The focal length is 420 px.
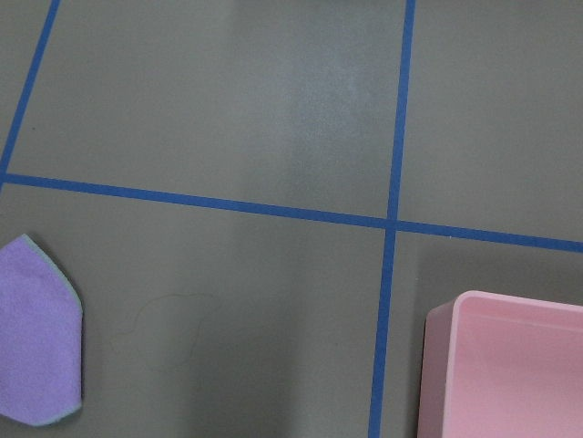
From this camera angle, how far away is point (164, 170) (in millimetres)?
428

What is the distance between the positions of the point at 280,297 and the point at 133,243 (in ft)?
0.503

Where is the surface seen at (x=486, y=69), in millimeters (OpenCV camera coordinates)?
(203, -155, 440)

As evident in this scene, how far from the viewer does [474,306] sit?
1.116 feet

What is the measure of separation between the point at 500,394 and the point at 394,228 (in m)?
0.171

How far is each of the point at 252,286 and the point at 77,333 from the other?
0.165 metres

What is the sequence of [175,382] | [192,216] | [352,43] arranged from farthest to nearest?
1. [352,43]
2. [192,216]
3. [175,382]

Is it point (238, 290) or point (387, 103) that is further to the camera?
point (387, 103)

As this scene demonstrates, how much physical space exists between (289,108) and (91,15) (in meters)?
0.252

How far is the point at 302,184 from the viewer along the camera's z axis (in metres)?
0.419

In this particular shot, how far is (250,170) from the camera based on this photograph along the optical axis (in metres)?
0.425

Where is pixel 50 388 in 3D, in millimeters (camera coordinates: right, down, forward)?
(-217, 153, 376)

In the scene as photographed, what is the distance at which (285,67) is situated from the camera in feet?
1.472

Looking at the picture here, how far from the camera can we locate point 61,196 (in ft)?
1.398

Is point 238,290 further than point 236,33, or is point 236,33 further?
point 236,33

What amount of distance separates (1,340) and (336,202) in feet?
1.109

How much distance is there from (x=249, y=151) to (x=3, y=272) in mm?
260

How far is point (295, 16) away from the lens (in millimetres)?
462

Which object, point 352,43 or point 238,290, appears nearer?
point 238,290

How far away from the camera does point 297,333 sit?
38.8 cm

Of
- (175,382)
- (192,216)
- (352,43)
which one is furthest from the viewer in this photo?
(352,43)

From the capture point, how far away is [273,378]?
0.380 m

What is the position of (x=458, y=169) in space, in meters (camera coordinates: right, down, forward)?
(0.164, -0.048, 0.417)
